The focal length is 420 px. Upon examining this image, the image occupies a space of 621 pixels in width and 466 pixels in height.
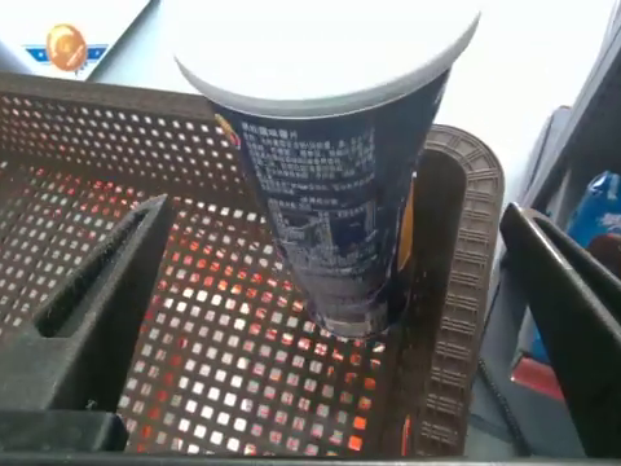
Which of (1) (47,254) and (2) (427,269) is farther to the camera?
(1) (47,254)

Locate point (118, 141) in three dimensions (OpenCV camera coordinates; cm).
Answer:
(-13.9, -6.6, 30.4)

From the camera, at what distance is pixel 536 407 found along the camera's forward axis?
81.9 centimetres

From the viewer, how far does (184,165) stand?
29.9 centimetres

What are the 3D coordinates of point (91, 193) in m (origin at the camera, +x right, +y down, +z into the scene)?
(-0.178, -0.032, 0.341)

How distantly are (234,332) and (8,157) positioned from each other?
0.895 ft

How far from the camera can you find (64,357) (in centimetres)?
7.3

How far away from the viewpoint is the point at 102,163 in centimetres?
33.1

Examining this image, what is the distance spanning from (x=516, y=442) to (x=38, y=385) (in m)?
0.926

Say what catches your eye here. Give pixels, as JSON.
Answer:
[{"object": "chips can", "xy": [329, 168]}]

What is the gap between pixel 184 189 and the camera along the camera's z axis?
12.55 inches

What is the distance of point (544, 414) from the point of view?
0.812 m

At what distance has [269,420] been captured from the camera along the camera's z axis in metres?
0.243

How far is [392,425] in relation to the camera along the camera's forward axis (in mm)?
230

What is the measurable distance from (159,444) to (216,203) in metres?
0.163

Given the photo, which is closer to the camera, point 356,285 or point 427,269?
point 356,285

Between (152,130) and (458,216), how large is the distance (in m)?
0.202

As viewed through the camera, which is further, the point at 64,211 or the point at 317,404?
the point at 64,211
